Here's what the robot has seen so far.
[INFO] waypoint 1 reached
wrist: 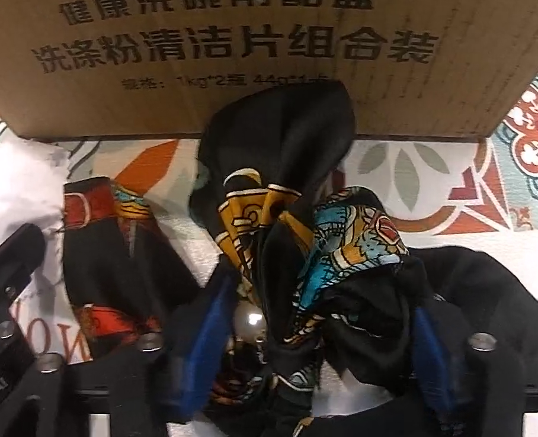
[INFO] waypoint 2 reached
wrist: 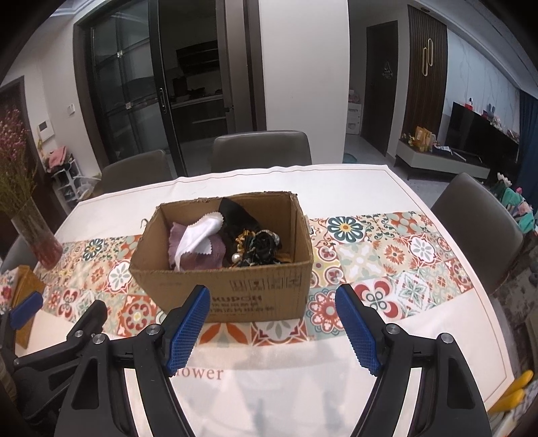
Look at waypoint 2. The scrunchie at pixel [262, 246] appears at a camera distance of 0.323 m.
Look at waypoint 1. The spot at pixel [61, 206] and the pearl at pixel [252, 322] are 0.105 m apart.
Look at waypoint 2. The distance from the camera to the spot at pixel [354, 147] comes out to 2.806 m.
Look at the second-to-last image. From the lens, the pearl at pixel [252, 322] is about 0.110 m away.
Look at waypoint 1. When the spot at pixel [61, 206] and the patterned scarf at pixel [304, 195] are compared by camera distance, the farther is the spot at pixel [61, 206].
